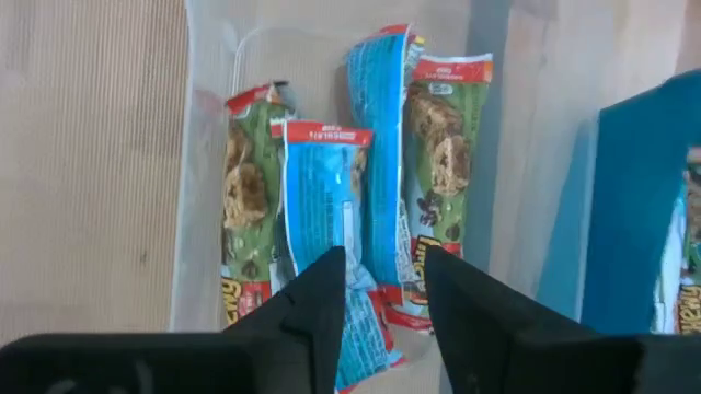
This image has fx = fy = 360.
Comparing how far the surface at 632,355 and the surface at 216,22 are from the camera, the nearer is the surface at 632,355.
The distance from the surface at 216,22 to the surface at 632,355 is 19.5 cm.
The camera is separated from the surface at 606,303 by 18.1 cm.
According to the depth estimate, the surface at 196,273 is 17.3 cm from the camera.
